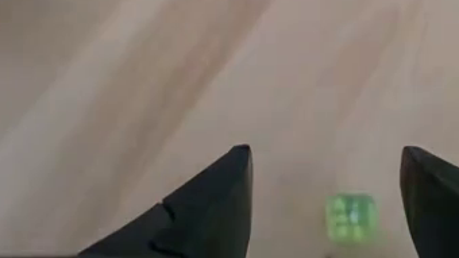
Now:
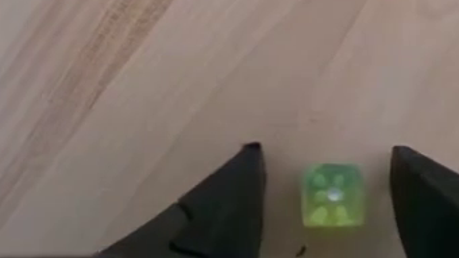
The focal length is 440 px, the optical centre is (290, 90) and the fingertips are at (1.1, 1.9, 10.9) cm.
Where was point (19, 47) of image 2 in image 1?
[107, 97]
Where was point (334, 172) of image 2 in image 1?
[352, 199]
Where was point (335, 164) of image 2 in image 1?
[353, 193]
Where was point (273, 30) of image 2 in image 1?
[304, 87]
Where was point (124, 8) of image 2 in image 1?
[188, 67]
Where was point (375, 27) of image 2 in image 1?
[383, 87]
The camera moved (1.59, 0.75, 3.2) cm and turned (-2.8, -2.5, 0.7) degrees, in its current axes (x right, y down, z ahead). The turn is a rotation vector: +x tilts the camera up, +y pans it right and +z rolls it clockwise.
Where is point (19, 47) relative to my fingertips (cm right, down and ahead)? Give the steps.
Same point in image 1: (107, 97)
Lens distortion: small
Without the rotation = (107, 97) rotated by (2.8, 2.5, -0.7) degrees = (129, 78)
Parallax in x = 129 - 19 = 110 px
Pixels from centre = 129 - 290 = -161 px
Depth = (focal length * move right - pixels from centre * move ahead) / parallax = (440 * 1.59 - (-161) * 3.2) / 110 = (699.6 - (-515.2)) / 110 = 1214.8 / 110 = 11.0 cm
Right of the camera = (x - centre x) * depth / focal length = (19 - 290) * 11.0 / 440 = -6.8 cm
Down from the camera = (y - centre y) * depth / focal length = (47 - 90) * 11.0 / 440 = -1.1 cm
Offset = (right, down, depth) - fingertips = (-6.8, -1.1, 11.0) - (1.1, 1.9, 10.9) = (-7.9, -3.0, 0.1) cm
Between the fingers? no
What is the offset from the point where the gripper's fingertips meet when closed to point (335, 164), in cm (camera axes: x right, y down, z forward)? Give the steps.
Same point in image 1: (353, 193)
Lens distortion: small
Without the rotation = (353, 193) rotated by (2.8, 2.5, -0.7) degrees = (373, 170)
Parallax in x = 373 - 335 = 38 px
Pixels from centre = 373 - 290 = 83 px
Depth = (focal length * move right - pixels from centre * move ahead) / parallax = (440 * 1.59 - 83 * 3.2) / 38 = (699.6 - 265.6) / 38 = 434 / 38 = 11.4 cm
Right of the camera = (x - centre x) * depth / focal length = (335 - 290) * 11.4 / 440 = 1.2 cm
Down from the camera = (y - centre y) * depth / focal length = (164 - 90) * 11.4 / 440 = 1.9 cm
Offset = (right, down, depth) - fingertips = (1.2, 1.9, 11.4) - (1.1, 1.9, 10.9) = (0.1, 0.0, 0.5) cm
Between the fingers? yes
